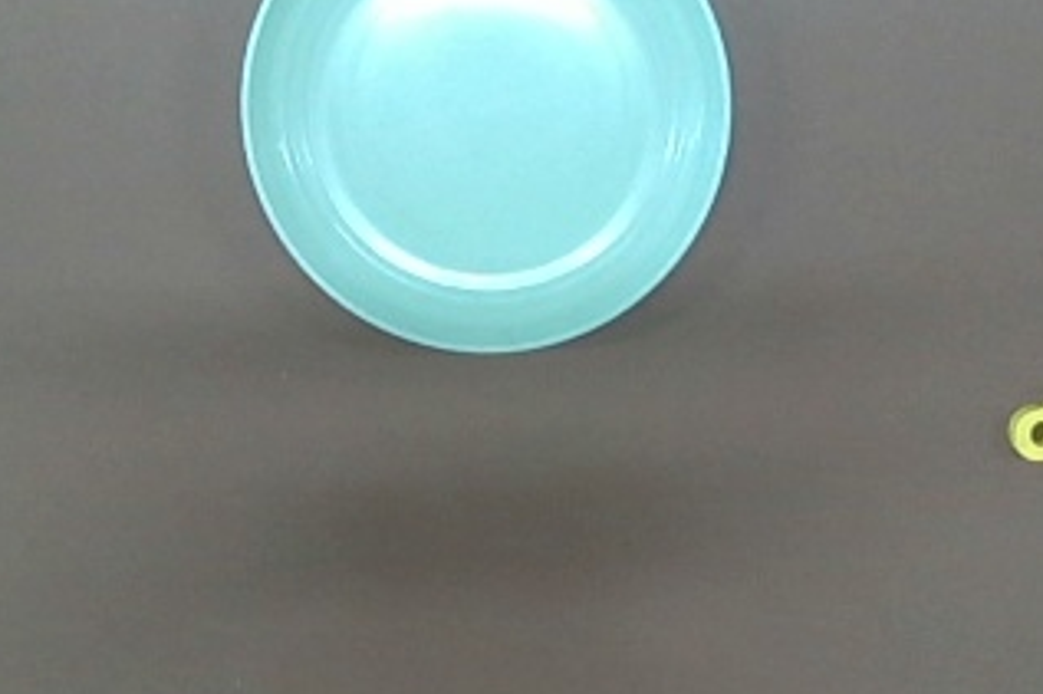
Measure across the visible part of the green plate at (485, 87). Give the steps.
True span ≈ 19.5 cm
Edges: (245, 105), (728, 105)
Span in pixels = 728 - 245 = 483 px
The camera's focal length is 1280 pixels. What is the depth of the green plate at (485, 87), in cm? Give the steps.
Depth = focal length * true span / span in pixels = 1280 * 19.5 / 483 = 51.7 cm
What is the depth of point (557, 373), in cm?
56.1
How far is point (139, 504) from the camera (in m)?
0.571
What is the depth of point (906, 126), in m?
0.541
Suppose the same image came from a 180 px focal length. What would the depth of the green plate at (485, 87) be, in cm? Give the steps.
Depth = focal length * true span / span in pixels = 180 * 19.5 / 483 = 7.3 cm
